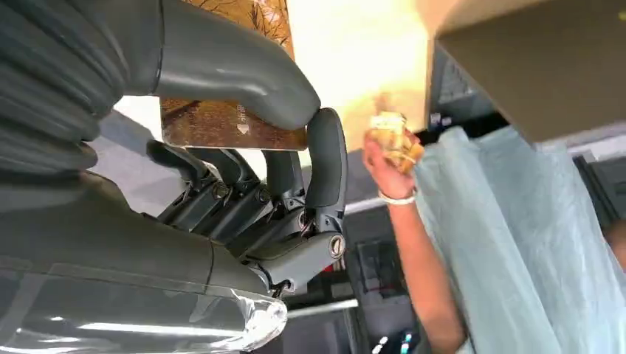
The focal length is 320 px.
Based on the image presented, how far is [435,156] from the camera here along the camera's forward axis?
1.969ft

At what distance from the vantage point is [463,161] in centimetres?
56.5

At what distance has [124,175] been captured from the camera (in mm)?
2283

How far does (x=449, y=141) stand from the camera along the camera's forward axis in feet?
1.916

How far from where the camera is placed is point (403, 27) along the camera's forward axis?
0.385 meters

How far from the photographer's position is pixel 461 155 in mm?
569

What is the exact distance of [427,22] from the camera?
38.3 cm

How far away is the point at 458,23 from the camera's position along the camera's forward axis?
39.2 centimetres
